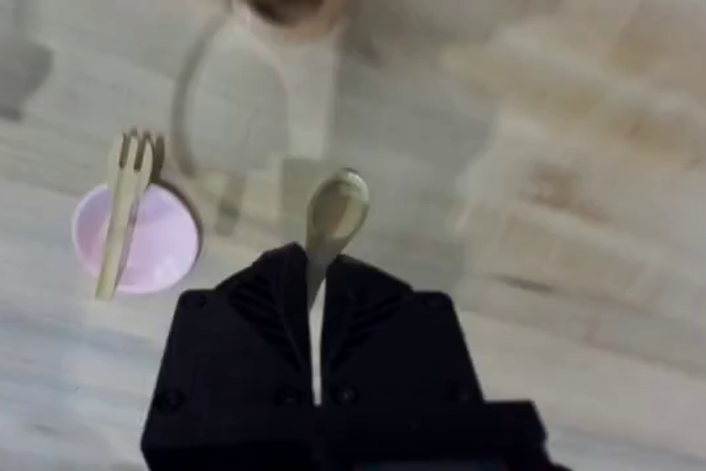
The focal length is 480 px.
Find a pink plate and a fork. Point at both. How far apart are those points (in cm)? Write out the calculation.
Pink plate: pixel (166, 234), depth: about 31.6 cm
Fork: pixel (131, 156), depth: about 28.5 cm
Offset across the image: about 4.9 cm
Depth offset = 31.6 - 28.5 = 3.1 cm
Straight-line distance = sqrt(offset across the image^2 + depth offset^2) = sqrt(4.9^2 + 3.1^2) = 5.8 cm
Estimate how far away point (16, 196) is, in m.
0.305
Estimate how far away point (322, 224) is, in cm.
20.3
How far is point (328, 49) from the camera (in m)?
0.280
